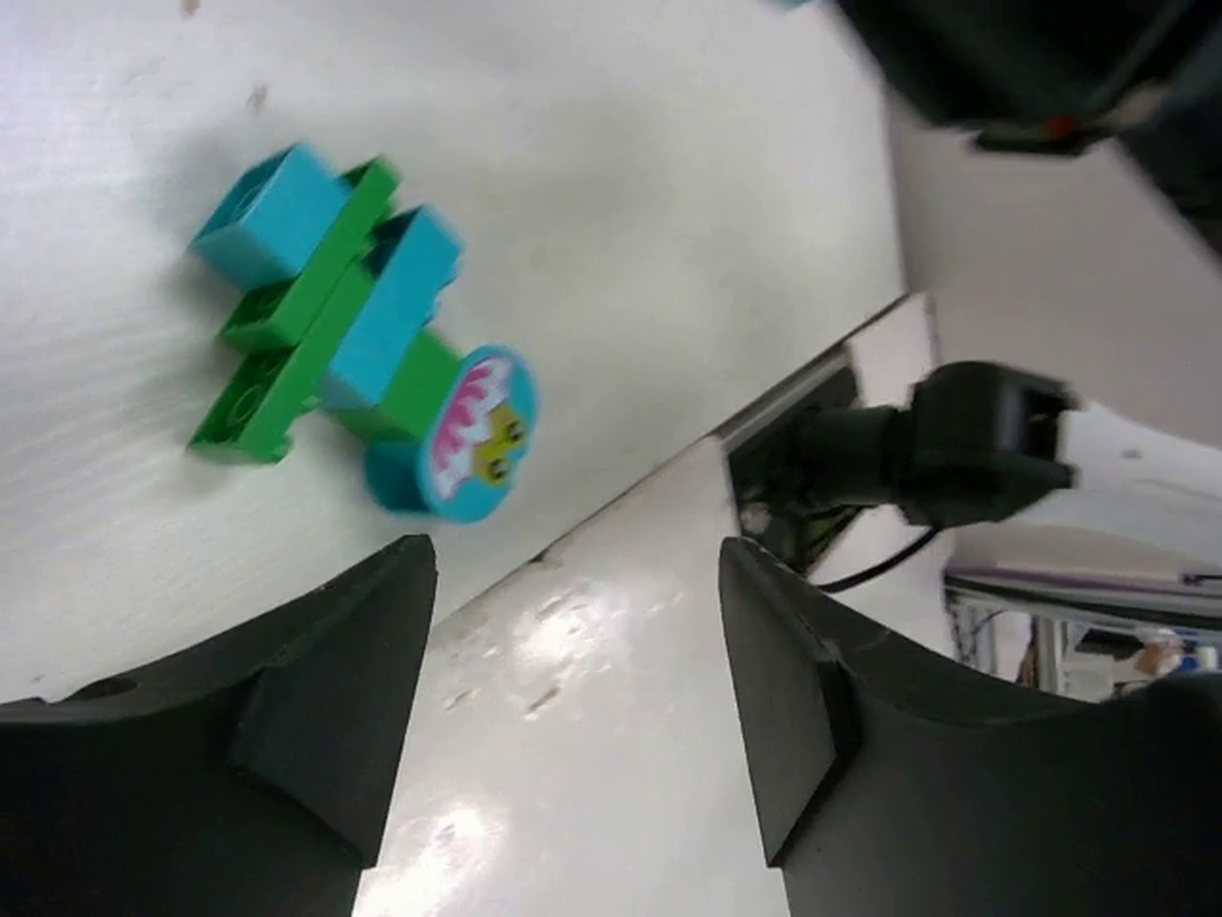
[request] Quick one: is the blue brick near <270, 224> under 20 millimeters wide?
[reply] No
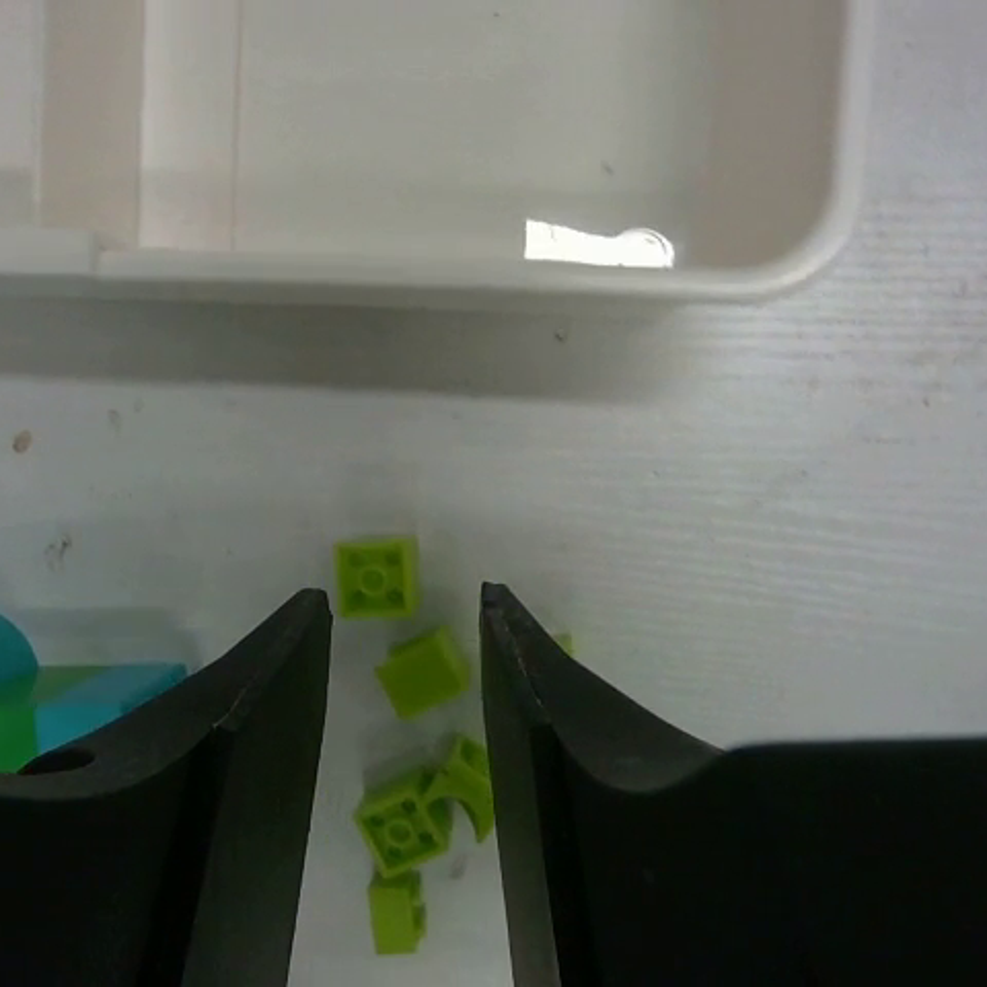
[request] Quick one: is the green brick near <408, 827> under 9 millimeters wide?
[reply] No
